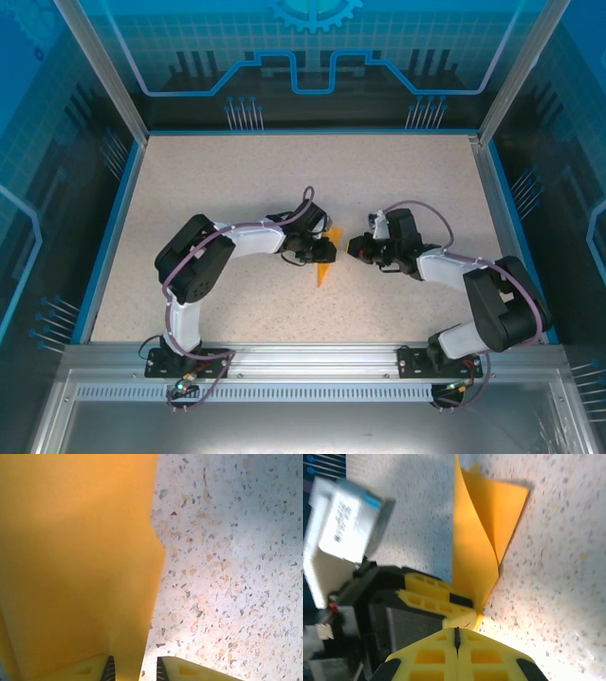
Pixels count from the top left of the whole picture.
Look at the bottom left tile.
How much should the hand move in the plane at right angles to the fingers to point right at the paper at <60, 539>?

Left 2.1 cm and up 4.5 cm

